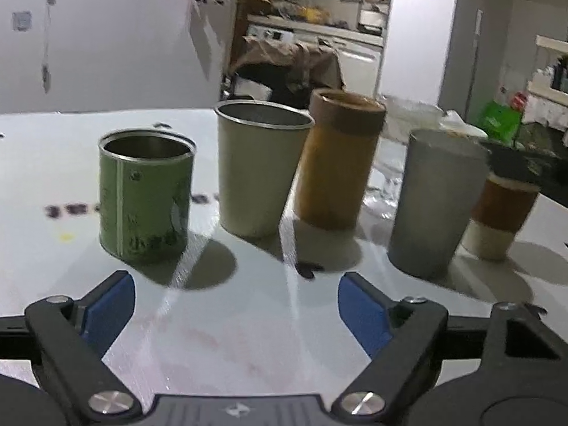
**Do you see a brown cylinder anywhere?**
yes

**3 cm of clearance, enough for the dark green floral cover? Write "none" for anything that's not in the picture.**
none

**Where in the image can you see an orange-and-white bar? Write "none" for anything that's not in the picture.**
none

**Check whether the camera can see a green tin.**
yes

